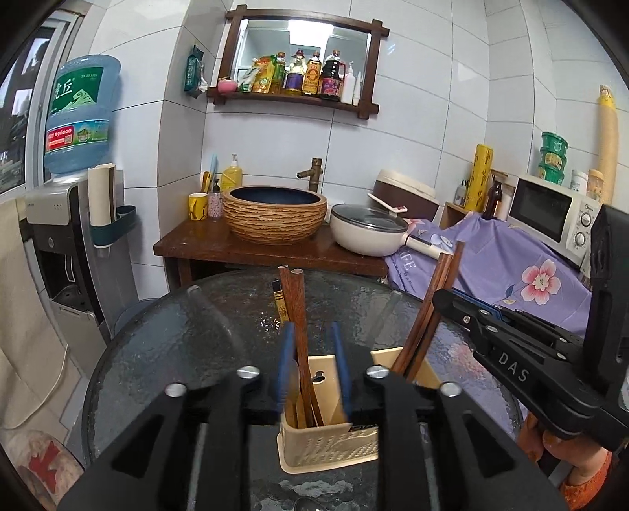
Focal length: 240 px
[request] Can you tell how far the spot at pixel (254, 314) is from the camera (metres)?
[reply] 0.475 m
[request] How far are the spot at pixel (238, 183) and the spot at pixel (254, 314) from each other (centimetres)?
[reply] 73.7 cm
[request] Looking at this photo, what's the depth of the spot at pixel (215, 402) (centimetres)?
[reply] 6.2 cm
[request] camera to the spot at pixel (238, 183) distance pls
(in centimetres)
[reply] 100.5 cm
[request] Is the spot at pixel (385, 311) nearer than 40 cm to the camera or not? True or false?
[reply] false
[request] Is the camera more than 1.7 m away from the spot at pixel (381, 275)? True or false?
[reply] false
